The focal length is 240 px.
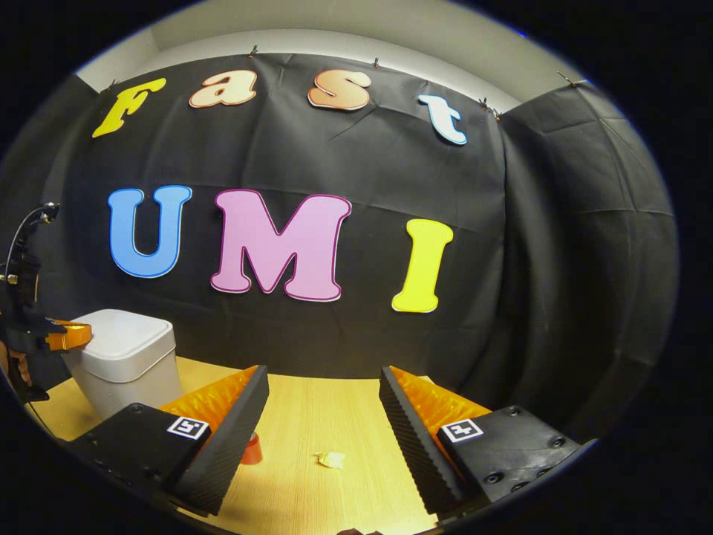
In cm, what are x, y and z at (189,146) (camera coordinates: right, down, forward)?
(-44.0, -39.1, 44.7)

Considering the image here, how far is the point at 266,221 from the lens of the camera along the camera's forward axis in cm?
53.5

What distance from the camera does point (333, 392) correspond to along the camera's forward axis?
62.0 cm

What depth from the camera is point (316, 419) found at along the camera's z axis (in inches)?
18.79

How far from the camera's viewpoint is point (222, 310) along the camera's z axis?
55.8cm

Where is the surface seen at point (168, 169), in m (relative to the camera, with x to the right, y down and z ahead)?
(-0.498, -0.320, 0.440)

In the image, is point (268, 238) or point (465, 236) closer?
point (268, 238)

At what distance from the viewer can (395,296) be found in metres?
0.657

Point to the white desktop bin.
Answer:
(125, 364)

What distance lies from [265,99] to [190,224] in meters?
0.464

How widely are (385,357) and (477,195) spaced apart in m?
0.667

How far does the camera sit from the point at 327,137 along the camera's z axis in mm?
544

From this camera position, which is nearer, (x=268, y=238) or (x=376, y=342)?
(x=268, y=238)

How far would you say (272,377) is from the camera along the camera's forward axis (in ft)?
2.088

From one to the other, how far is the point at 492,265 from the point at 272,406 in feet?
2.752

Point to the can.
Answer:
(252, 449)

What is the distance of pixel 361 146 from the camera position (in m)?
0.569

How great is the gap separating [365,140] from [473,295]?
0.633 metres

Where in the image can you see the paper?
(330, 460)

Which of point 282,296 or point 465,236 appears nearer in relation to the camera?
point 282,296
